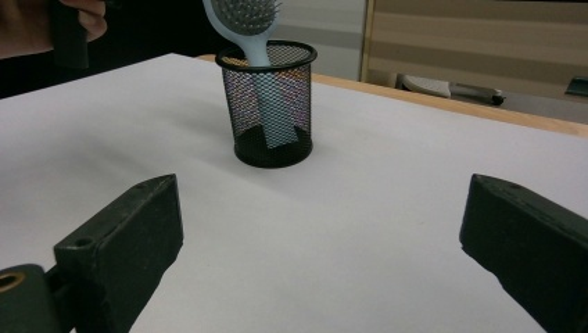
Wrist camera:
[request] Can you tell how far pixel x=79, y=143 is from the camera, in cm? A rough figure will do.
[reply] I'd say 34 centimetres.
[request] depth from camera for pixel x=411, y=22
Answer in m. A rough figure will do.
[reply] It's about 1.29 metres away.
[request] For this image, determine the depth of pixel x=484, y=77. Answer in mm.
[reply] Depth: 1245 millimetres.
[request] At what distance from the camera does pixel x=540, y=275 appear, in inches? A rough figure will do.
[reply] 3 inches or so.
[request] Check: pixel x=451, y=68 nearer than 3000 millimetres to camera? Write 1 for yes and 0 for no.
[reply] 1
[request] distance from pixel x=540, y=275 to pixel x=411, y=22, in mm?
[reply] Around 1452 millimetres, point to point.
